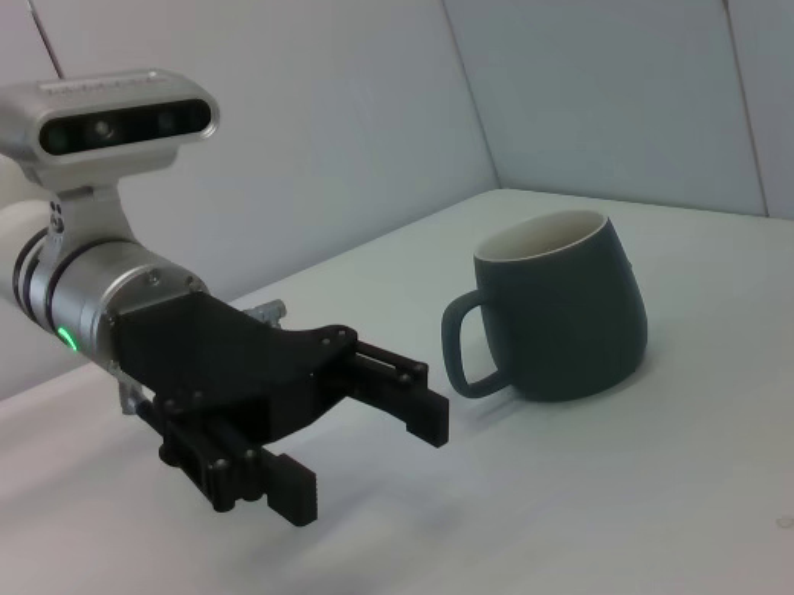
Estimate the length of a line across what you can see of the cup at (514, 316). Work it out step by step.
Real span ≈ 11.6 cm
Opposite edges: (441, 333), (638, 289)
Span in the image = √((638 - 441)² + (333 - 289)²) = 202 px
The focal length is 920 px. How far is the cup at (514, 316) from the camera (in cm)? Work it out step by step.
Distance from the camera = focal length × real span / span in the image = 920 × 11.6 / 202 = 52.8 cm
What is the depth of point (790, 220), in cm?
68.3
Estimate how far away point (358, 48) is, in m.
0.936
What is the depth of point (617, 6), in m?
0.736
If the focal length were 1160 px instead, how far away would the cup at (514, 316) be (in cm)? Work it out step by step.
Distance from the camera = focal length × real span / span in the image = 1160 × 11.6 / 202 = 66.6 cm
